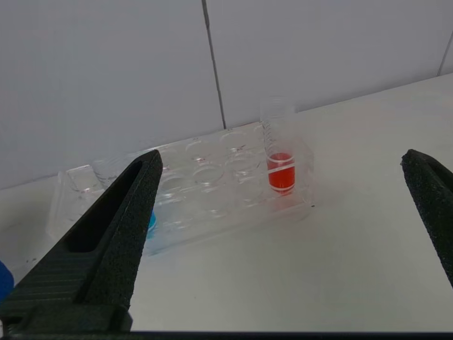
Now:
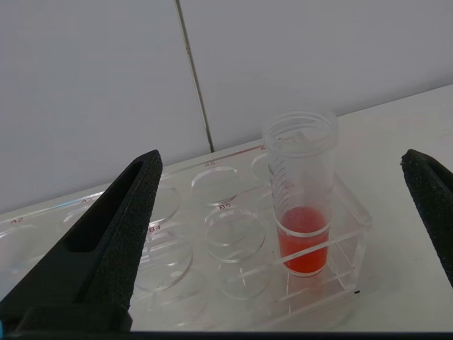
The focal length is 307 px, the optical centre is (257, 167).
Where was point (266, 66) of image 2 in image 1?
[263, 67]
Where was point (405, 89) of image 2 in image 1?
[364, 87]
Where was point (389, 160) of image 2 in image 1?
[344, 134]
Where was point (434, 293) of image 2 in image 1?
[356, 205]
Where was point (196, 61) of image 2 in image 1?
[218, 64]
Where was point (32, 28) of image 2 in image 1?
[124, 42]
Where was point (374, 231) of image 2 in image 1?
[327, 174]
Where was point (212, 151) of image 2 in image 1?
[224, 128]
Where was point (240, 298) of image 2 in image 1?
[242, 204]
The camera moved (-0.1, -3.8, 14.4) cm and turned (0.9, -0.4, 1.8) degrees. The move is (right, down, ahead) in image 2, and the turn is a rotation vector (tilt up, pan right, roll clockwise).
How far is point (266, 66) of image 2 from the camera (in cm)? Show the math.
Match in image 1: (263, 67)
Lens distortion: small
With the camera's turn undone = (263, 67) rotated by (-0.9, 0.4, -1.8) degrees = (262, 72)
Disparity in y = 72 - 66 = 6 px, too small to triangulate
Estimated depth: about 28.4 cm
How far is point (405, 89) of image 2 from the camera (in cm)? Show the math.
Match in image 1: (364, 87)
Lens distortion: small
With the camera's turn undone = (364, 87) rotated by (-0.9, 0.4, -1.8) degrees = (363, 89)
Disparity in x = 363 - 405 = -42 px
Pixels from centre = 363 - 257 = 106 px
Depth = (focal length * move right - pixels from centre * move ahead) / disparity = (307 * (-0.1) - 106 * 14.4) / (-42) = (-30.7 - 1526.4) / (-42) = -1557.1 / (-42) = 37.1 cm
